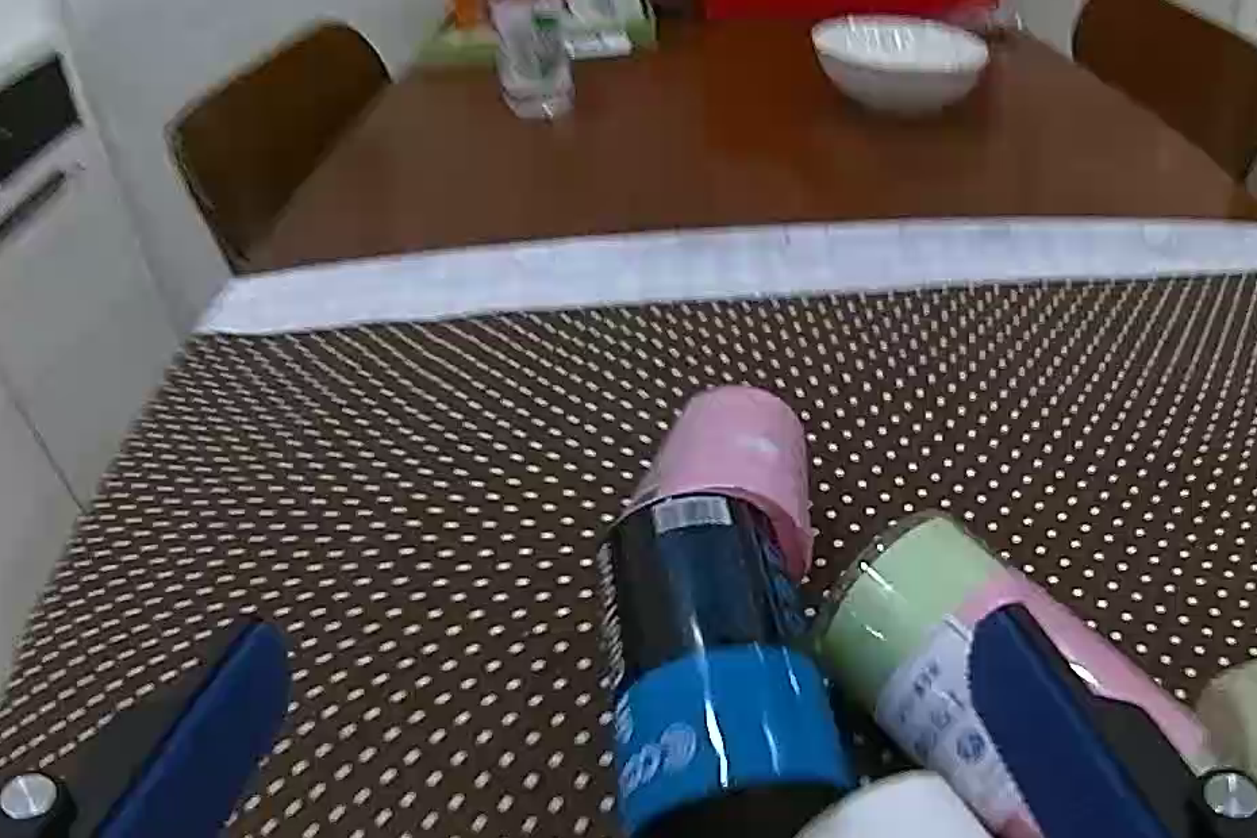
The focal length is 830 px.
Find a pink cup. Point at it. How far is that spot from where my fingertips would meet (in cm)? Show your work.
Where the fingertips would meet: at (622, 599), depth ≈ 13.1 cm
Pink cup: at (734, 438), depth ≈ 30.9 cm
Forward = object depth - fingertip depth = 30.9 - 13.1 = 17.8 cm
Right of the fingertips ≈ 4.1 cm
Down from the fingertips ≈ -1.4 cm
Total distance = √(forward² + right² + down²) = √(17.8² + 4.1² + (-1.4)²) = 18.3 cm
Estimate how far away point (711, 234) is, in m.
0.551
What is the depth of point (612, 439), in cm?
40.1
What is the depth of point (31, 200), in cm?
110.0
